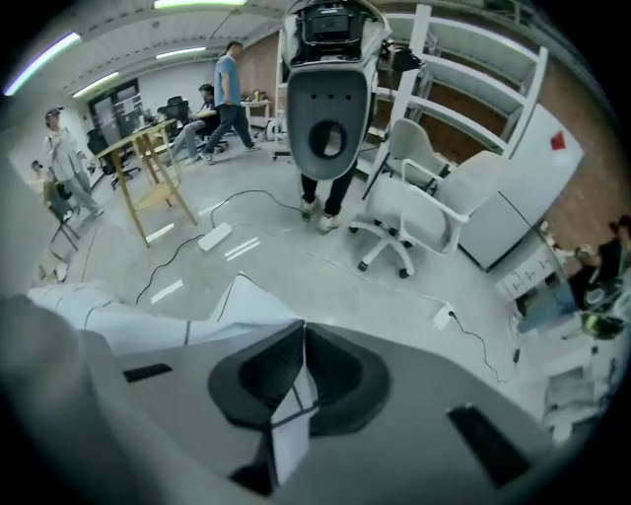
Input: Depth to the white office chair at pixel 410,212, please. Tell me briefly.
Output: 525 millimeters, roughly.
Input: Tell me how far into the scene the surface at 319,203 sits, measured from the camera. Tell me briefly.
Output: It's about 1187 millimeters away.
Input: How far are the white office chair at pixel 410,212 and the surface at 296,177 from each other? Tell me briefly.
Output: That's roughly 1268 millimeters.
Input: From where the camera is, is the surface at 375,131 the more distant one compared to the surface at 320,222? Reply YES or NO.
Output: YES.
